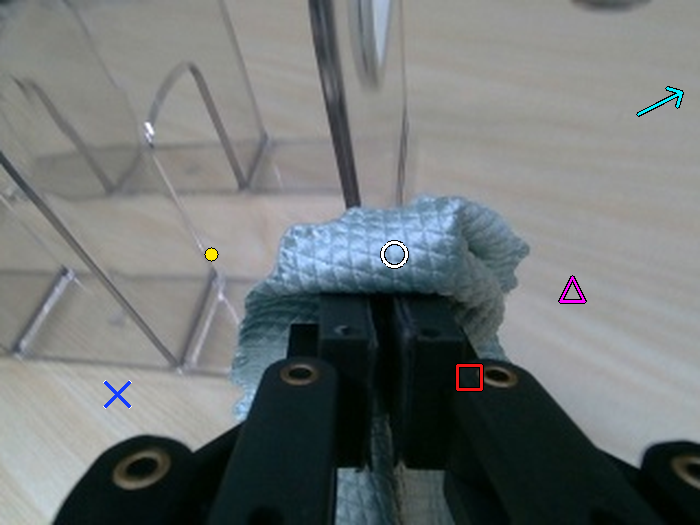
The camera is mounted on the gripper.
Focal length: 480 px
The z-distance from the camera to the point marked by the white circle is 9 centimeters.
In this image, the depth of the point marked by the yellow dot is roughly 22 centimeters.
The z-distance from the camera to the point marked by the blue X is 18 centimeters.
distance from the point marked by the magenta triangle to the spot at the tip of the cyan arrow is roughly 14 centimeters
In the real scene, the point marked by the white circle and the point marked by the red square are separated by 3 centimeters, point to point.
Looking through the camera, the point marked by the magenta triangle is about 19 centimeters away.
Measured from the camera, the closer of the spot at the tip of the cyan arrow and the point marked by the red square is the point marked by the red square.
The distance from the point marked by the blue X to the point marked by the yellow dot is 7 centimeters.
